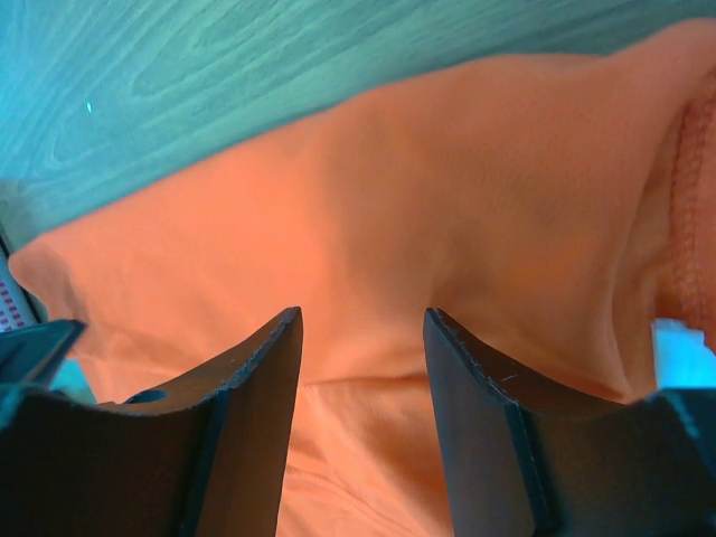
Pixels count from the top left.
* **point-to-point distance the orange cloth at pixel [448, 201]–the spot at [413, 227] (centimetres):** 1.8
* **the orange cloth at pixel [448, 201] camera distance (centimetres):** 14.8
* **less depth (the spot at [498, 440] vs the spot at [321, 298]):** spot at [498, 440]
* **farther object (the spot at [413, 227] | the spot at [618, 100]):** spot at [413, 227]
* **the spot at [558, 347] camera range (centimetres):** 14.8
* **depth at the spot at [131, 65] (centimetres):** 21.1
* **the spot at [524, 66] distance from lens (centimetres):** 11.7
